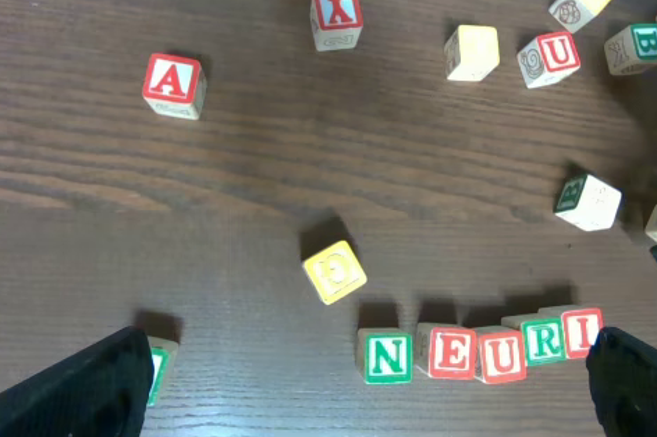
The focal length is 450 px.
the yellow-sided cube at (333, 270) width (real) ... 3.0cm
